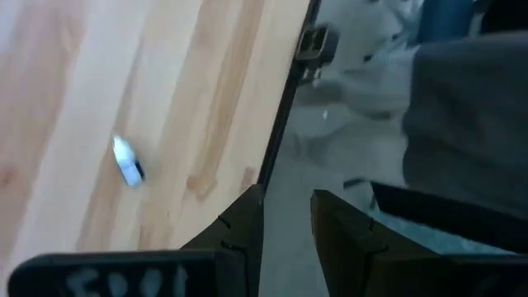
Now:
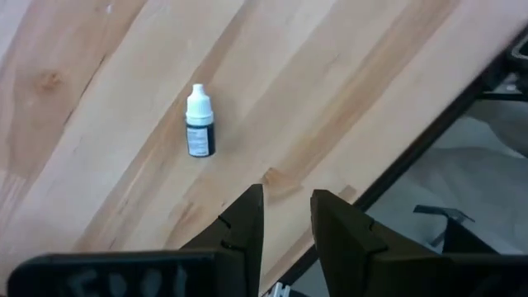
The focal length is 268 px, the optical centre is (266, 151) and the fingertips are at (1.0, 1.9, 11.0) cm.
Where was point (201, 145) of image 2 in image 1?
[135, 178]
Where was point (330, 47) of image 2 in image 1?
[193, 85]
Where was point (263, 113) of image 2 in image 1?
[168, 141]
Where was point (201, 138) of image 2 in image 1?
[134, 173]
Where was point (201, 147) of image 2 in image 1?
[136, 179]
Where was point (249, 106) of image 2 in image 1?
[157, 139]
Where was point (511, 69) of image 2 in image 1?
[304, 66]
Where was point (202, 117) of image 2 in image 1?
[128, 158]
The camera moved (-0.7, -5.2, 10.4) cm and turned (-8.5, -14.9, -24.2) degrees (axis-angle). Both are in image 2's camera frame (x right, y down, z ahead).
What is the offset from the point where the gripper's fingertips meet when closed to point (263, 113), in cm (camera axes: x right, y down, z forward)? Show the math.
In image 1: (168, 141)
Lens distortion: small
With the camera's turn undone = (168, 141) rotated by (8.5, 14.9, 24.2) degrees = (259, 79)
Parallax in y = 79 − 113 = -34 px
Pixels from centre = 79 − 151 = -72 px
Depth = (focal length × move down − pixels from centre × move ahead) / parallax = (268 × (-5.2) − (-72) × 10.4) / (-34) = (-1393.6 − (-748.8)) / (-34) = -644.8 / (-34) = 19.0 cm
Right of the camera = (x − centre x) × depth / focal length = (263 − 266) × 19.0 / 268 = -0.2 cm
Down from the camera = (y − centre y) × depth / focal length = (113 − 151) × 19.0 / 268 = -2.7 cm
From the fingertips = (right, down, depth) − fingertips = (-0.2, -2.7, 19.0) − (1.0, 1.9, 11.0) = (-1.2, -4.6, 8.0) cm
If I closed now, would that point be between the fingertips? no
